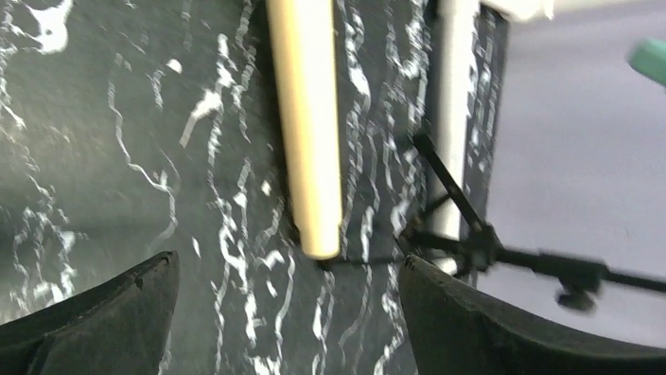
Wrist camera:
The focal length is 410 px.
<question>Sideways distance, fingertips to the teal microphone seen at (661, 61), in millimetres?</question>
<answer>Right: 241 mm.</answer>
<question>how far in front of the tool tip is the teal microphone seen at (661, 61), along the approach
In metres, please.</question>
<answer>~0.161 m.</answer>
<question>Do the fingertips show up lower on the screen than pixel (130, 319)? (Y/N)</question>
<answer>N.</answer>
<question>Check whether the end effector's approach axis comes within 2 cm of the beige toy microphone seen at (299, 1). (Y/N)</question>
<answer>N.</answer>
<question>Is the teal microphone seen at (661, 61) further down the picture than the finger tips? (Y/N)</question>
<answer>N.</answer>
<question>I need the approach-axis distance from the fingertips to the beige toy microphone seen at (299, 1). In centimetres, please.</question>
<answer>~14.5 cm.</answer>
